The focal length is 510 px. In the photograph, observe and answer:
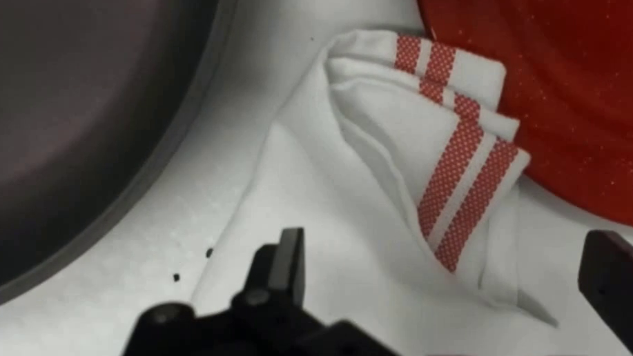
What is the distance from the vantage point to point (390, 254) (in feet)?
0.74

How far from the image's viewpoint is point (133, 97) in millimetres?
219

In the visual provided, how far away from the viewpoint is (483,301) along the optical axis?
23.1cm

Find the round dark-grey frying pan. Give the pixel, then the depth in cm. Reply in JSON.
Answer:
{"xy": [41, 114], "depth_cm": 22.4}

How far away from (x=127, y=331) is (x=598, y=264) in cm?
20.1

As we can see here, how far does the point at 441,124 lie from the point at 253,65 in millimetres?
85

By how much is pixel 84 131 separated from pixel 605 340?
0.850ft

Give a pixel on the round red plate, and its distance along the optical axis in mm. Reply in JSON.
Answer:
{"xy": [607, 80], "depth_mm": 218}

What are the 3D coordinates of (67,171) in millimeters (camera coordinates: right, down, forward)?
(-105, -3, 222)

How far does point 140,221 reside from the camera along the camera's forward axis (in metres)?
0.23

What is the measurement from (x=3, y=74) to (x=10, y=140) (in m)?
0.03

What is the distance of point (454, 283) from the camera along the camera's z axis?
0.23 meters

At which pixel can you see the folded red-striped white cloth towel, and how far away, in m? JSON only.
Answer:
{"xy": [366, 225], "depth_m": 0.221}

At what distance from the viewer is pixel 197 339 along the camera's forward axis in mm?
103

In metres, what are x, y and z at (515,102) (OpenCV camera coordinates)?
(0.083, -0.031, 0.206)

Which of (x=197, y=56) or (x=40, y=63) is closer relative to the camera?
(x=197, y=56)

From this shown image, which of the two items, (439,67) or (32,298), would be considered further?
(32,298)

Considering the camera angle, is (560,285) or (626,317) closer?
(626,317)

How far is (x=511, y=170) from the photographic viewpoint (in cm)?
19.7

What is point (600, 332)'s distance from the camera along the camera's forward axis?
236 mm
